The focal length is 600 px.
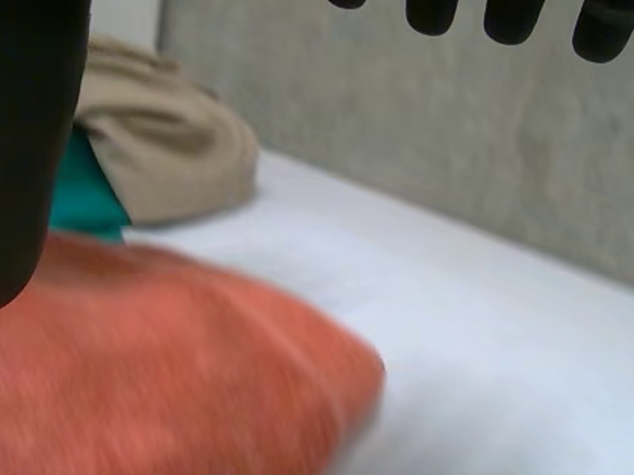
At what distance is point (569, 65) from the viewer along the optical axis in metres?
0.603

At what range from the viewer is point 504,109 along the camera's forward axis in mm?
649

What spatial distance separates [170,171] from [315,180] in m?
0.294

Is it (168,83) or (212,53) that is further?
(212,53)

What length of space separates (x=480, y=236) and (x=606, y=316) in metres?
0.185

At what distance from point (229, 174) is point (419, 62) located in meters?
0.296

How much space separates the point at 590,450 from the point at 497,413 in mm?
51

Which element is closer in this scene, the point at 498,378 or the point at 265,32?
the point at 498,378

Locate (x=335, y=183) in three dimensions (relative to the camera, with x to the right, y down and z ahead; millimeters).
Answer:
(23, -67, 752)

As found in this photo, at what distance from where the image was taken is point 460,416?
0.319 m

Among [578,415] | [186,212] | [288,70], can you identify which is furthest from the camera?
[288,70]

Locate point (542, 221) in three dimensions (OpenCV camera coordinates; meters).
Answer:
(0.245, -0.017, 0.645)

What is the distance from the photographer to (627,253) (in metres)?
0.601

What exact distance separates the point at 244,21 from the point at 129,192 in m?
0.468

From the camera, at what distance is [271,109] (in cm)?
83.4

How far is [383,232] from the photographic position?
23.67 inches

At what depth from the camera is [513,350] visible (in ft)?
1.338

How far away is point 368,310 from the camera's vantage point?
0.416 metres

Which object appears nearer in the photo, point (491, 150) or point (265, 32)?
point (491, 150)

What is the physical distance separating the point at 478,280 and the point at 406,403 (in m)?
0.229

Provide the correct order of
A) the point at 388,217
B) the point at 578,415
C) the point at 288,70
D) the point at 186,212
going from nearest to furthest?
1. the point at 578,415
2. the point at 186,212
3. the point at 388,217
4. the point at 288,70

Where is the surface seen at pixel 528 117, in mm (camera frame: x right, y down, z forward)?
(226, -129, 635)

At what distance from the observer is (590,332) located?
470 mm
